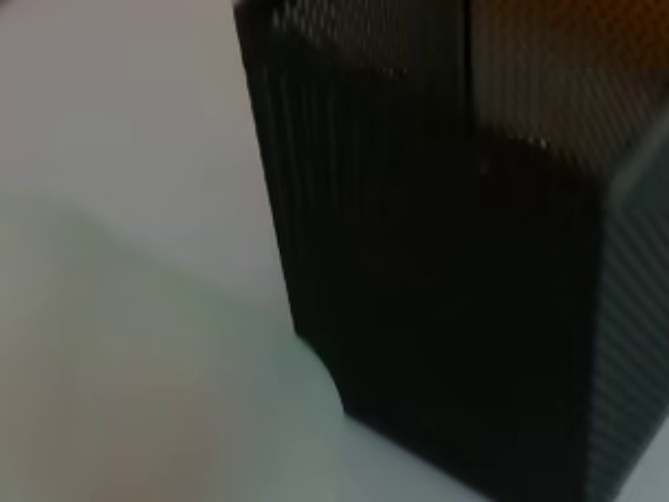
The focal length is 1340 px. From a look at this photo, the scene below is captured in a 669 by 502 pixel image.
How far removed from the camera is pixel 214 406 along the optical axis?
0.816 feet

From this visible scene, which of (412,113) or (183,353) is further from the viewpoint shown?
(183,353)

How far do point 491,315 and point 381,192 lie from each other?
2.9 cm

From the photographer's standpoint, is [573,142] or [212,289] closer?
[212,289]

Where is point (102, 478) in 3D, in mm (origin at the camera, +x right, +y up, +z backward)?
(-45, -45, -269)

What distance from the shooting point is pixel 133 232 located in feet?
1.093

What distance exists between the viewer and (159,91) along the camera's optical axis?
1.197ft

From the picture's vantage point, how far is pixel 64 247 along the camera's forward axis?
0.265m

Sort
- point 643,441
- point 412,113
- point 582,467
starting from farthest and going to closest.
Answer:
point 643,441 > point 582,467 > point 412,113

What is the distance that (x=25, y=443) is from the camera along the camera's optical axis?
27.8 centimetres

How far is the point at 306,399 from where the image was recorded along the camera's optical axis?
23.9 cm

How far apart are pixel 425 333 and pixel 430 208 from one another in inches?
1.45

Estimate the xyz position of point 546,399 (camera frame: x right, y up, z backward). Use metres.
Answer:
(0.037, -0.026, -0.237)

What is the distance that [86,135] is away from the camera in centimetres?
35.7

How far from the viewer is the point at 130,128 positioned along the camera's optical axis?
356 mm

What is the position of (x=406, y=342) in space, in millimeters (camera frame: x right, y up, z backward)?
(14, -17, -255)

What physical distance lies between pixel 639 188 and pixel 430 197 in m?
0.035

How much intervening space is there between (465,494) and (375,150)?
0.093 meters

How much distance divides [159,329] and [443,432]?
6.1 centimetres

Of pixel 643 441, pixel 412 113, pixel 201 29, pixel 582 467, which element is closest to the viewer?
pixel 412 113

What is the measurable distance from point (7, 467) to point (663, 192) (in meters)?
0.149

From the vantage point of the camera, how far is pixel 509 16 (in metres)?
0.275

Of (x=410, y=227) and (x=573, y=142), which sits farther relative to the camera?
(x=573, y=142)
